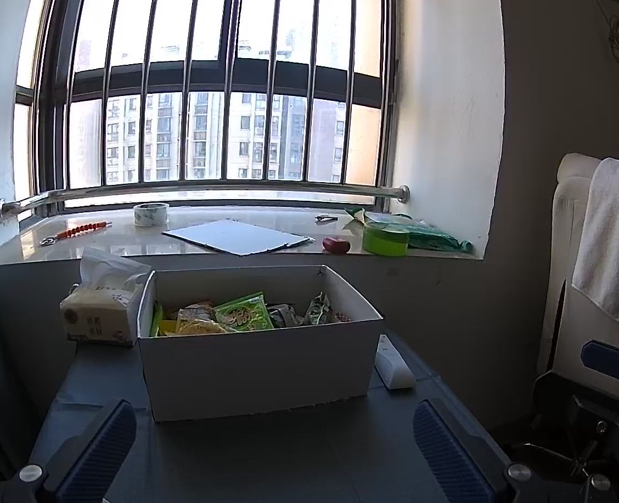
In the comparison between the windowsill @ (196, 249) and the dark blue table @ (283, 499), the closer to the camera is the dark blue table.
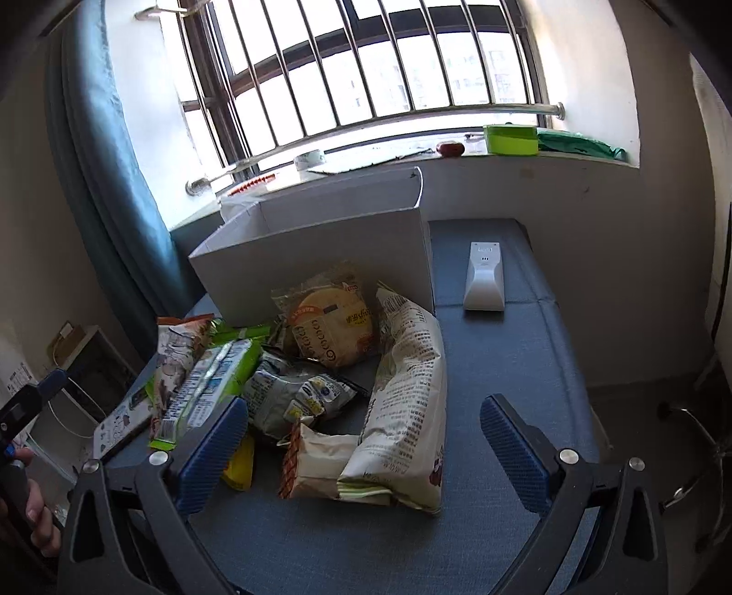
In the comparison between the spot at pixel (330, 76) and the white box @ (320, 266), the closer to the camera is the white box @ (320, 266).
